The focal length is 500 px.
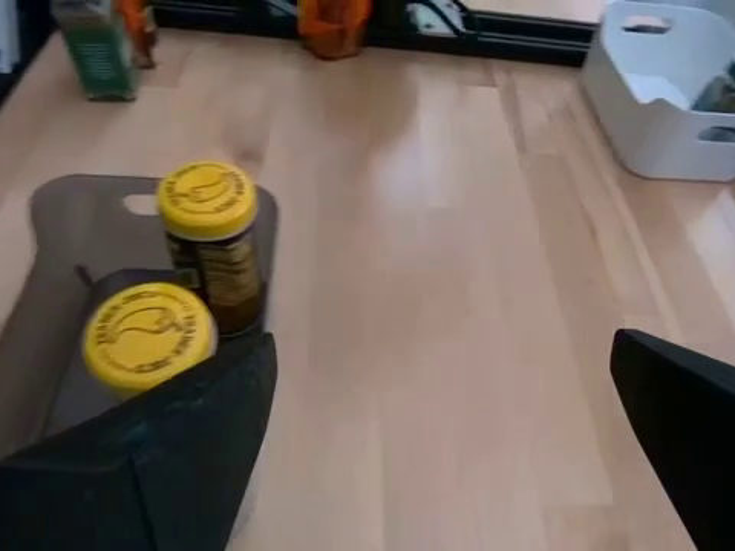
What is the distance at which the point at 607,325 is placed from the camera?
1.201ft

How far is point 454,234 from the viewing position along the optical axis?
405mm

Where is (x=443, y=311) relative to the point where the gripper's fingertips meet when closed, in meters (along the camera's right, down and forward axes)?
(0.040, 0.008, 0.252)

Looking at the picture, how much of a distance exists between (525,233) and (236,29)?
1.277 ft

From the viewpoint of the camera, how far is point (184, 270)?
273mm

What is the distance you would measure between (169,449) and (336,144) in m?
0.415

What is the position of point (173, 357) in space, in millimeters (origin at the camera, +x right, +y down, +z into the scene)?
(-77, 33, 200)

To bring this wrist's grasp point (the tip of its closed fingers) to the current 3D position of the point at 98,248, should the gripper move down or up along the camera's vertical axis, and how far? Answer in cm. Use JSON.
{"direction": "up", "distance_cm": 3.6}

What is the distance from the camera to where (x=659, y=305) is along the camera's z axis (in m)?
0.381

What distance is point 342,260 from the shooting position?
0.379 metres

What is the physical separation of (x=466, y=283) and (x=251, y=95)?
285 millimetres

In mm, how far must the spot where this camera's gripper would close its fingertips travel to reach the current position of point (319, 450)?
210

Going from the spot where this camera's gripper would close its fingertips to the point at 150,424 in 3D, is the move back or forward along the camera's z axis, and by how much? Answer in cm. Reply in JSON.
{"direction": "back", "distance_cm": 4.3}

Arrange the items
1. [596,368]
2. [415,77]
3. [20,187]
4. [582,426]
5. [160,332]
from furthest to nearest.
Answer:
[415,77], [20,187], [596,368], [582,426], [160,332]

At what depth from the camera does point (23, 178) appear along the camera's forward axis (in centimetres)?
40.2

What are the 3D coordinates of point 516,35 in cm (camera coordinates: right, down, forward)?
(18.3, -29.2, 59.1)

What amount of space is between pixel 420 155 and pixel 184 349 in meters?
0.318

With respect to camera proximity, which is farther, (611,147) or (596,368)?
(611,147)

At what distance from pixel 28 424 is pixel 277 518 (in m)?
0.151

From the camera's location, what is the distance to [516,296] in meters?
0.374

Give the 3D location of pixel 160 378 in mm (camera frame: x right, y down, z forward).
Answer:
(-80, 40, 196)

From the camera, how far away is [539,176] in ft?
1.503

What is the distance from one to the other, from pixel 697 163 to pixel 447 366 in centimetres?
33.0

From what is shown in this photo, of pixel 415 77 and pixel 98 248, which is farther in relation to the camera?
pixel 415 77

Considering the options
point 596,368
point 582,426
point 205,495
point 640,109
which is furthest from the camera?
point 640,109

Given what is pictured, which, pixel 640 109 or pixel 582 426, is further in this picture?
pixel 640 109

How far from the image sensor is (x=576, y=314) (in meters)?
0.369
